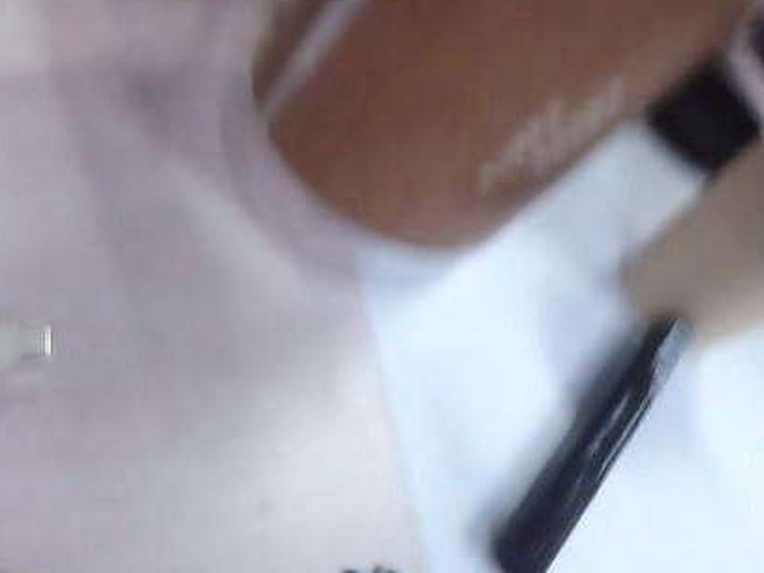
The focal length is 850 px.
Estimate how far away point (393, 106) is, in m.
0.216
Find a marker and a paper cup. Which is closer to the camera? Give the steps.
Marker: pixel (582, 449), depth ≈ 27.8 cm
Paper cup: pixel (761, 243), depth ≈ 30.9 cm
Compare the depths: 27.8 < 30.9
Closer to the camera: marker
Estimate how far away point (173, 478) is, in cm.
20.4
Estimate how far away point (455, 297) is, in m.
0.296
